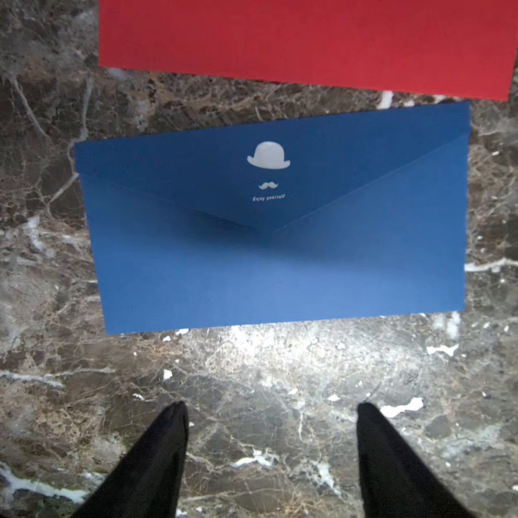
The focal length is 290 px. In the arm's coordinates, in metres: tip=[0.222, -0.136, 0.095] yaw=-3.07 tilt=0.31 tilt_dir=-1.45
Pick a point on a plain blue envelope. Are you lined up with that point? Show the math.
Plain blue envelope: pixel (278, 260)
Spot straight below the gripper: (266, 316)
Gap right in the image ≈ 0.006 m
Gap up in the image ≈ 0.033 m
Image right, in the arm's axes = (cos(yaw), sin(yaw)) = (cos(-3.07), sin(-3.07)) = (-0.997, -0.072)
Image up, in the arm's axes = (-sin(yaw), cos(yaw)) = (0.072, -0.997)
Move = gap right × image right + gap up × image up = 0.006 × (-0.997, -0.072) + 0.033 × (0.072, -0.997) = (-0.004, -0.033) m
Target = tip + move = (0.222, -0.136) + (-0.004, -0.033) = (0.218, -0.169) m
Distance to move = √((-0.004)² + (-0.033)²) = 0.033 m
Lined up (within 0.02 m)? 0.033 ≥ 0.02, so no
